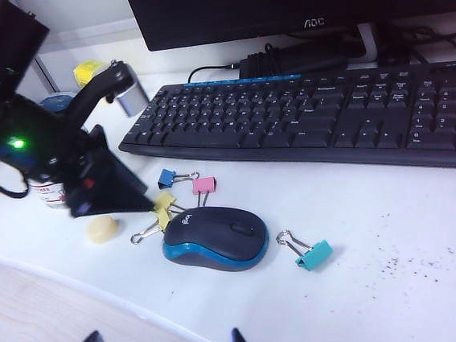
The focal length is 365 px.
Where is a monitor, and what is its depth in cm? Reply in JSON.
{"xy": [263, 20], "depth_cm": 45.3}
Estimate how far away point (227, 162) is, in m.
0.436
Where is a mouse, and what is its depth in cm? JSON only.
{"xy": [216, 237], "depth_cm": 30.5}
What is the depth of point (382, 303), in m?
0.252
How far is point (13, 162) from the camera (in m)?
0.309
